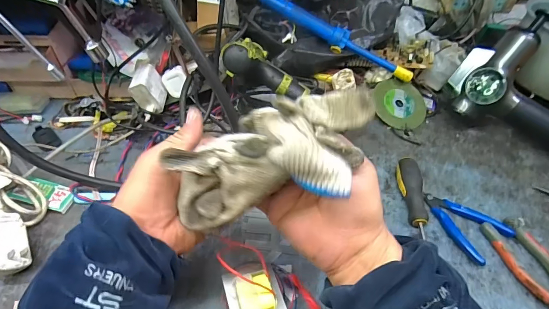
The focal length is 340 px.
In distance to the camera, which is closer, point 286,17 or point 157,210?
point 157,210

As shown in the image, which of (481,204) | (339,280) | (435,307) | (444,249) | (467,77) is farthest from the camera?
(467,77)

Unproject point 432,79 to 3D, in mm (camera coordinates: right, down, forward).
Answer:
(306, -145, 657)

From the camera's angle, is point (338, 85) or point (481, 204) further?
point (338, 85)

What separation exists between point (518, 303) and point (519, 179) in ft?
0.711

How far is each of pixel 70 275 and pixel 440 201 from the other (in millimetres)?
465

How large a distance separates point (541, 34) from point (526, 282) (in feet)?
1.341

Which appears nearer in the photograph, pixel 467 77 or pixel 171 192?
pixel 171 192

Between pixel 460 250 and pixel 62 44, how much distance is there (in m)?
0.683

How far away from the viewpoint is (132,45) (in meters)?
0.586

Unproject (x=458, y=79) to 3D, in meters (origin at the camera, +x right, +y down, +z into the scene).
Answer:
(0.319, -0.130, 0.589)

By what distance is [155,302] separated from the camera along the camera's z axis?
0.957ft

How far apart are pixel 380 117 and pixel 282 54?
0.209 m

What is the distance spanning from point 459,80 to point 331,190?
1.529 ft

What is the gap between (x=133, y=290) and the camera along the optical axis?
0.268 metres

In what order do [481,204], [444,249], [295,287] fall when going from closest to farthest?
1. [295,287]
2. [444,249]
3. [481,204]

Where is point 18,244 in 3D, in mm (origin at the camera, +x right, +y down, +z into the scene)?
(-293, 103, 388)

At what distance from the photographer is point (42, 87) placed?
24.09 inches

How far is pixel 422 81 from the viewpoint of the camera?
2.186 feet

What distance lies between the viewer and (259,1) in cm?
60.2

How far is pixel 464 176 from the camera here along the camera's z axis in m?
0.538

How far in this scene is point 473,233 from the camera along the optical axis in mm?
466

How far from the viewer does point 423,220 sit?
0.456 meters
